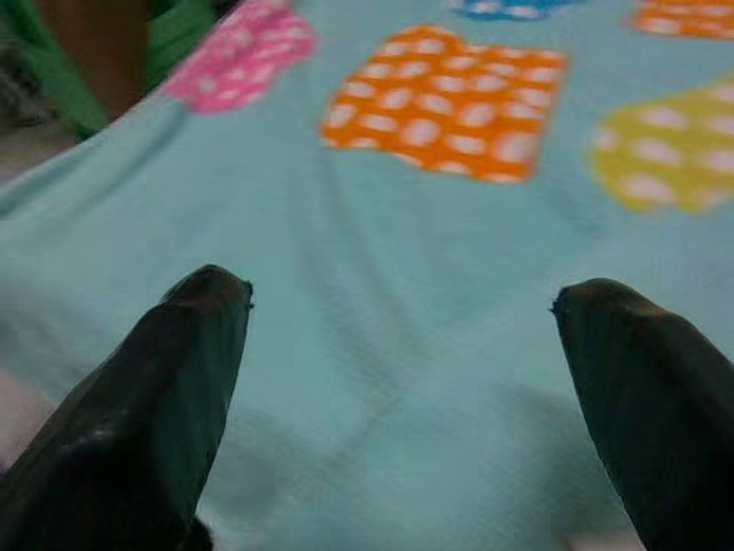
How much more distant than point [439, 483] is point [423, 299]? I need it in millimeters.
58

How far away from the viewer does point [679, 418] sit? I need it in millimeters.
64

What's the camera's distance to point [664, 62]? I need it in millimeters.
277

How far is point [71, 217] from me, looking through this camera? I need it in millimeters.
265

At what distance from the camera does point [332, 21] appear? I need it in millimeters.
371

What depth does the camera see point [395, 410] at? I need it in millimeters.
157

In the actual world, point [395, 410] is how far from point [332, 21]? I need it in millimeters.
326

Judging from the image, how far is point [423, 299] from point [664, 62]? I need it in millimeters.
220

